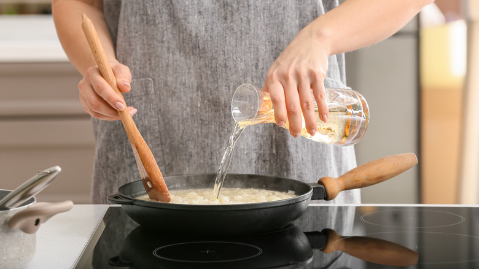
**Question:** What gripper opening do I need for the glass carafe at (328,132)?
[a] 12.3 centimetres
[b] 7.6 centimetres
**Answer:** [b]

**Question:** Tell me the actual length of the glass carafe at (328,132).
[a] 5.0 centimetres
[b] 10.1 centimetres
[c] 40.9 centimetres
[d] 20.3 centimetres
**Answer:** [d]

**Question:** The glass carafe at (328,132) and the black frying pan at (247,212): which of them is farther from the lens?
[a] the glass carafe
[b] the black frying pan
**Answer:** [a]

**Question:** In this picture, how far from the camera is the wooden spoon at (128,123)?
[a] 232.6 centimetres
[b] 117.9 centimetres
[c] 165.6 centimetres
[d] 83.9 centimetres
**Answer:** [b]

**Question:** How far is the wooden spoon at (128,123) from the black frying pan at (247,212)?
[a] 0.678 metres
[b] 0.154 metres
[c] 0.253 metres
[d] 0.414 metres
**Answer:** [c]

